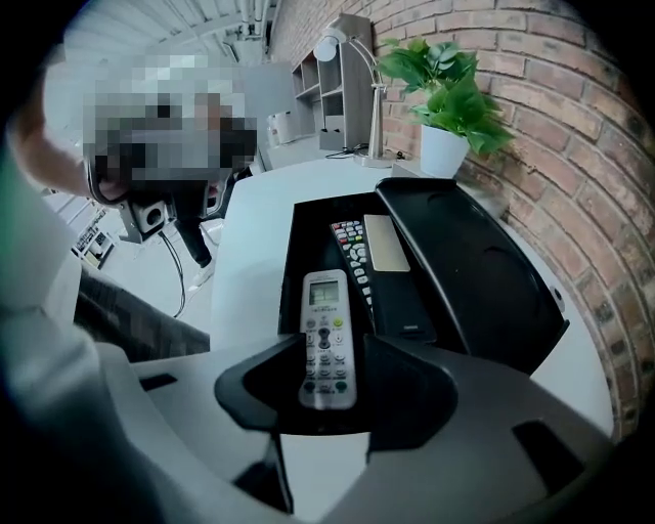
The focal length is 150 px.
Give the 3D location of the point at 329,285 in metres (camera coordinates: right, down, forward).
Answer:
(-0.003, 0.025, 0.156)

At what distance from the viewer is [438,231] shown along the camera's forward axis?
0.451ft

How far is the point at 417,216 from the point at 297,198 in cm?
26.5

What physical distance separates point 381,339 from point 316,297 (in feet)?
0.265

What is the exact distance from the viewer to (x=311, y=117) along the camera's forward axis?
3.318 feet

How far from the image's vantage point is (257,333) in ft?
0.516

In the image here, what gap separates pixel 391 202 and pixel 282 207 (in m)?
0.230

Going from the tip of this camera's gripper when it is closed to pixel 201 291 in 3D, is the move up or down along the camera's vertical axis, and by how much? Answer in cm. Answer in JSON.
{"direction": "down", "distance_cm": 19.6}

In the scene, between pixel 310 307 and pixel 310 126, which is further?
pixel 310 126

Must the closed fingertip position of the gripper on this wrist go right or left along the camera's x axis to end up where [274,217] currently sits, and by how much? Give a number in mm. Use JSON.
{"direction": "left", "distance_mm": 107}

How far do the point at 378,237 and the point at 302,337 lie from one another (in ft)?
0.427

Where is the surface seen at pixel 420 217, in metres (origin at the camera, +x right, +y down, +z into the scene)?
(0.096, -0.047, 0.152)

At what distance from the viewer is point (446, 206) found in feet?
0.537

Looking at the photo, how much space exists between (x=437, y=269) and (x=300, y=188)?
0.353 m

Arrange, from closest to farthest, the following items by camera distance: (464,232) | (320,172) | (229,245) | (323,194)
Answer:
(464,232), (229,245), (323,194), (320,172)

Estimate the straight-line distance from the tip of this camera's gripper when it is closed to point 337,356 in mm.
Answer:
27

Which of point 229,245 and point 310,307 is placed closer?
point 310,307

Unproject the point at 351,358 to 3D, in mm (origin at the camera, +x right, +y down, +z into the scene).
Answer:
(15, 78, 111)

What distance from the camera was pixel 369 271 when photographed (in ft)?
0.494

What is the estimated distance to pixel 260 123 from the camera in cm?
111.0

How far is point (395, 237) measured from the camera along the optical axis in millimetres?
170

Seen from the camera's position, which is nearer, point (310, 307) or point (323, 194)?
point (310, 307)

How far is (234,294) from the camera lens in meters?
0.190

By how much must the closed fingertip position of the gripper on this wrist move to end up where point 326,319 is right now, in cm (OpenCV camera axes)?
(0.2, 0.0, 2.7)

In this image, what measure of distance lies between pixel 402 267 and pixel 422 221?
5.6 cm

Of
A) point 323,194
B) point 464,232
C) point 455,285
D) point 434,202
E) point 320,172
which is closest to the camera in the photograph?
point 455,285

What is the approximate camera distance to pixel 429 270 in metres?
0.112
